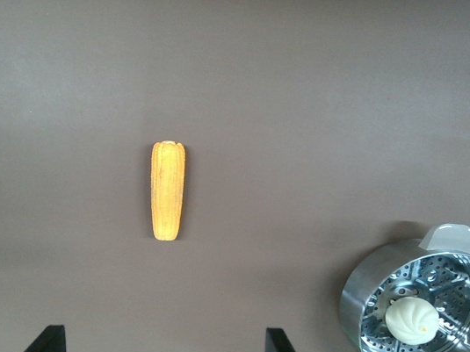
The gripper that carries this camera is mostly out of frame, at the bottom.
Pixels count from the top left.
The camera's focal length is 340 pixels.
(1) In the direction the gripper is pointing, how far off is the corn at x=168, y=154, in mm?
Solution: 353
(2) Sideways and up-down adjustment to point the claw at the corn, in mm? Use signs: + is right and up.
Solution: [-20, 105]
